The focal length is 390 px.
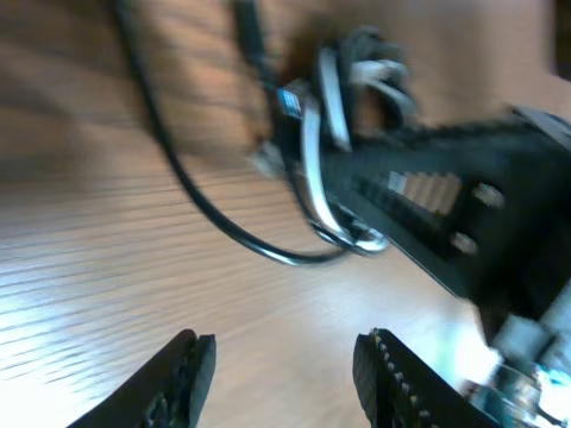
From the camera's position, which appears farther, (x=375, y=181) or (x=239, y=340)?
(x=239, y=340)

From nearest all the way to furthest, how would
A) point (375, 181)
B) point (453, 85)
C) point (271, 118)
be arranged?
point (375, 181) → point (271, 118) → point (453, 85)

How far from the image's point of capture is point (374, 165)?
0.144m

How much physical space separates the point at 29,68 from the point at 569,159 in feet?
0.516

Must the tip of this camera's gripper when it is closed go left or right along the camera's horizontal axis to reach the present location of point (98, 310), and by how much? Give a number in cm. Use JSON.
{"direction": "left", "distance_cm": 6.1}

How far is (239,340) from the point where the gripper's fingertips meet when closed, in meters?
0.095

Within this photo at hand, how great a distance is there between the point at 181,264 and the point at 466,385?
65.5 cm

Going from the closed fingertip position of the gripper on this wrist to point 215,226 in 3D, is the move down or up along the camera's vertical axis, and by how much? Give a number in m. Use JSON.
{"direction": "up", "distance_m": 0.029}

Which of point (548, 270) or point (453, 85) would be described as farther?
point (453, 85)

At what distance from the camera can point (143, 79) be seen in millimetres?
122

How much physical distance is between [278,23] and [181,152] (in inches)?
2.73

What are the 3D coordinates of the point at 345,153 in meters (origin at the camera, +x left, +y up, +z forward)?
(-0.023, 0.023, 0.147)

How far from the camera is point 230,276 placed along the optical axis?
17.0 centimetres

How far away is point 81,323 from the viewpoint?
4.87 inches

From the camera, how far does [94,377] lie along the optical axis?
13.1 centimetres

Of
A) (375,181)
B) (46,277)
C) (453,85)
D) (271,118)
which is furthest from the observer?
(453,85)

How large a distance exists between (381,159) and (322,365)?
0.161m

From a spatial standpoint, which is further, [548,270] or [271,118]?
[271,118]

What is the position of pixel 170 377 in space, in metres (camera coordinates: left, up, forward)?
(0.022, -0.031, 0.072)

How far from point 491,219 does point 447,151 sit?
2.8cm

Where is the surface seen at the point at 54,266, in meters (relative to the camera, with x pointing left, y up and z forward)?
(0.069, -0.016, 0.114)

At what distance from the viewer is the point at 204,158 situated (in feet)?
0.478

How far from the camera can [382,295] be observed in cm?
29.6

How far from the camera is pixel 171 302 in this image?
0.490 feet

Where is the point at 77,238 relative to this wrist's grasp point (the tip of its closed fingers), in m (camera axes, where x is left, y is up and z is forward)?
(0.062, 0.026, 0.022)

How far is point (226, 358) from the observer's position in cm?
17.9

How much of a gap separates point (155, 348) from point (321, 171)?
94 millimetres
